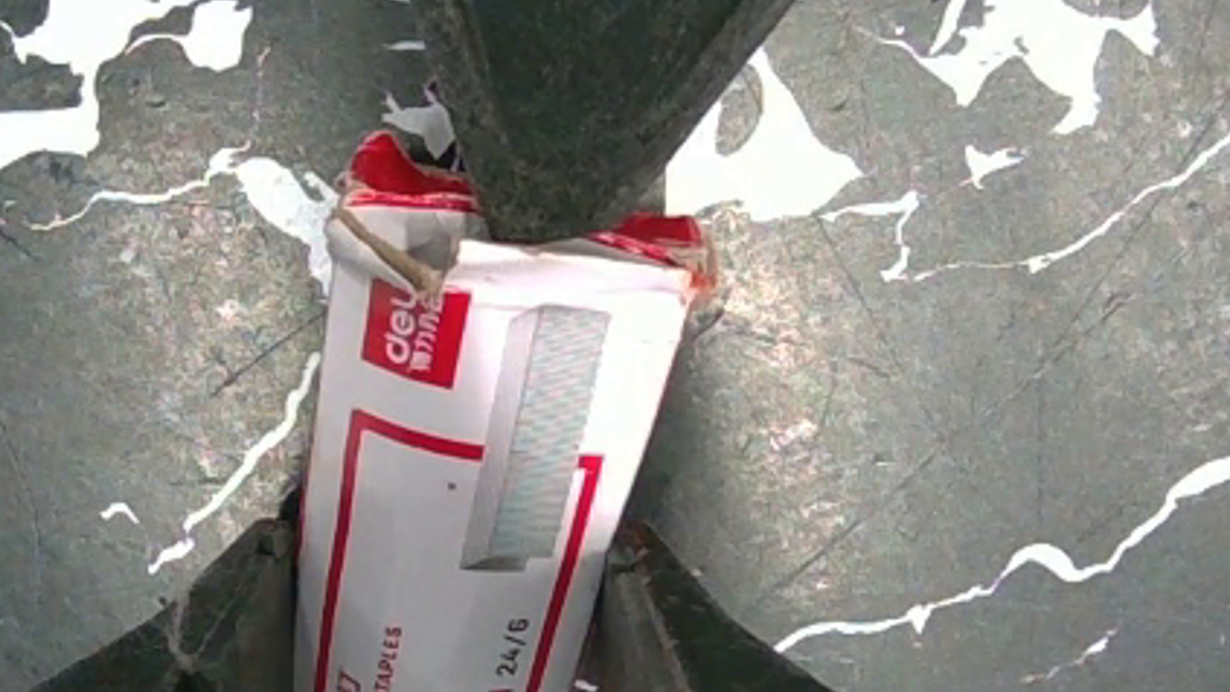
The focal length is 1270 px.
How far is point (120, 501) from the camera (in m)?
0.153
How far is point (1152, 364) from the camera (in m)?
0.147
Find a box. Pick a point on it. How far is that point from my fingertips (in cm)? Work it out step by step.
Where the fingertips would meet: pixel (450, 549), depth ≈ 14.9 cm
Box: pixel (501, 344), depth ≈ 11.9 cm
Ahead = object depth − fingertip depth = 11.9 − 14.9 = -3.0 cm
Right of the fingertips ≈ 0.6 cm
Down from the fingertips ≈ -2.3 cm
Straight-line distance = √(ahead² + right² + down²) = √((-3.0)² + 0.6² + (-2.3)²) = 3.8 cm
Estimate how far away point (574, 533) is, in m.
0.128
